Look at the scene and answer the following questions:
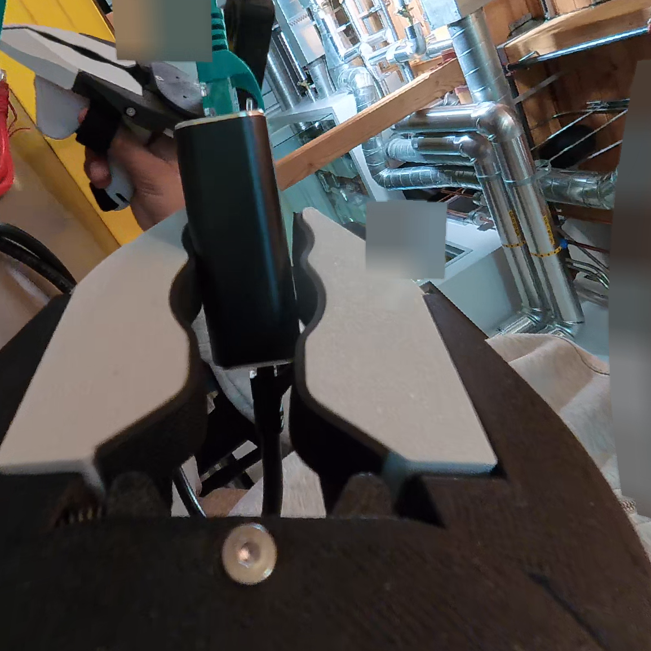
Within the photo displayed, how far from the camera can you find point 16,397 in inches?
2.69

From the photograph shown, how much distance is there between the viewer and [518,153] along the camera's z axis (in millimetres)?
2634

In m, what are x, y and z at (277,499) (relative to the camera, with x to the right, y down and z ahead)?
(-0.015, 0.043, 0.128)

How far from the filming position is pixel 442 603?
5.5cm

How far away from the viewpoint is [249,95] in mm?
112

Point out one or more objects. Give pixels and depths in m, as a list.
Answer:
- black switch (225, 178): 0.096 m

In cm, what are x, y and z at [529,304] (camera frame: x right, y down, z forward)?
(138.2, -21.5, 349.1)

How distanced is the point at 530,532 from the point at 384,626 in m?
0.024

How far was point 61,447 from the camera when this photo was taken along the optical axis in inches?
2.51

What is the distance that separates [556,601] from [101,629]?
0.048 m

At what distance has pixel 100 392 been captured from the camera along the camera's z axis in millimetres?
71

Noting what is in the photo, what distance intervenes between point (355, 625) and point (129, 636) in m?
0.022

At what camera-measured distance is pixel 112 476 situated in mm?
65

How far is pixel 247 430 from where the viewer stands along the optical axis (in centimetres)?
59.1
